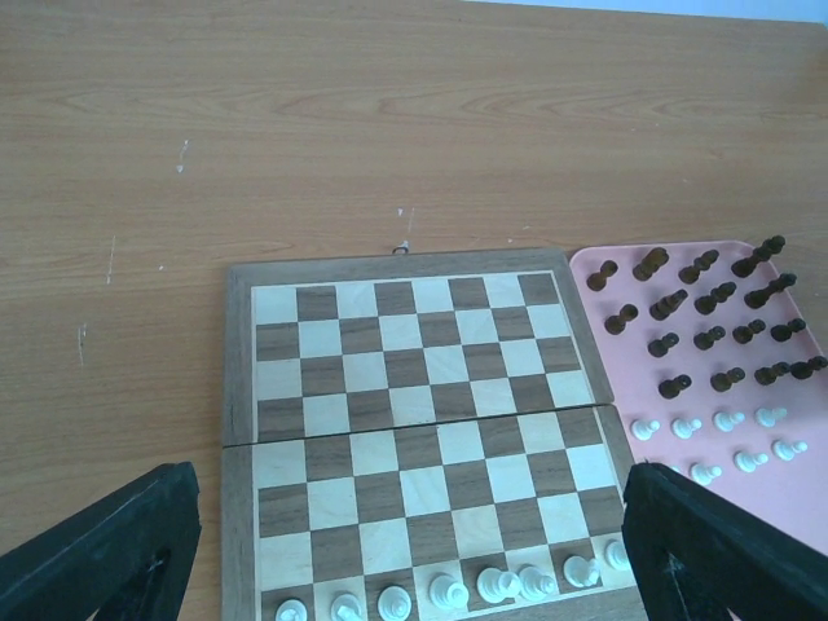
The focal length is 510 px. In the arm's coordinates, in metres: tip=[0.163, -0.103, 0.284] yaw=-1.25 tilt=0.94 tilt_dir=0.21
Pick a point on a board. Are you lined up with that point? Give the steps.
Board: at (366, 511)
Going straight down, the gripper lands at: (351, 557)
Gap right in the image ≈ 0.009 m
Gap up in the image ≈ 0.027 m
Image right, in the arm's axes = (cos(yaw), sin(yaw)) = (cos(-1.25), sin(-1.25)) = (0.315, -0.949)
Image up, in the arm's axes = (-sin(yaw), cos(yaw)) = (0.949, 0.315)
Move = gap right × image right + gap up × image up = 0.009 × (0.315, -0.949) + 0.027 × (0.949, 0.315) = (0.028, 0.000) m
Target = tip + move = (0.163, -0.103) + (0.028, 0.000) = (0.191, -0.103) m
Length of the move = √(0.028² + 0.000²) = 0.028 m
Lined up (within 0.02 m)? 0.028 ≥ 0.02, so no
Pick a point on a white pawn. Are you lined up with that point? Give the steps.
White pawn: at (538, 585)
Going straight down, the gripper lands at: (351, 557)
Gap right in the image ≈ 0.111 m
Gap up in the image ≈ -0.016 m
Image right, in the arm's axes = (cos(yaw), sin(yaw)) = (cos(-1.25), sin(-1.25)) = (0.315, -0.949)
Image up, in the arm's axes = (-sin(yaw), cos(yaw)) = (0.949, 0.315)
Move = gap right × image right + gap up × image up = 0.111 × (0.315, -0.949) + (-0.016) × (0.949, 0.315) = (0.020, -0.110) m
Target = tip + move = (0.163, -0.103) + (0.020, -0.110) = (0.183, -0.213) m
Length of the move = √(0.020² + (-0.110)²) = 0.112 m
Lined up (within 0.02 m)? 0.112 ≥ 0.02, so no
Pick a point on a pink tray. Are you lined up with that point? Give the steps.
Pink tray: at (783, 492)
Going straight down, the gripper lands at: (351, 557)
Gap right in the image ≈ 0.339 m
Gap up in the image ≈ 0.050 m
Image right, in the arm's axes = (cos(yaw), sin(yaw)) = (cos(-1.25), sin(-1.25)) = (0.315, -0.949)
Image up, in the arm's axes = (-sin(yaw), cos(yaw)) = (0.949, 0.315)
Move = gap right × image right + gap up × image up = 0.339 × (0.315, -0.949) + 0.050 × (0.949, 0.315) = (0.154, -0.306) m
Target = tip + move = (0.163, -0.103) + (0.154, -0.306) = (0.317, -0.409) m
Length of the move = √(0.154² + (-0.306)²) = 0.343 m
Lined up (within 0.02 m)? 0.343 ≥ 0.02, so no
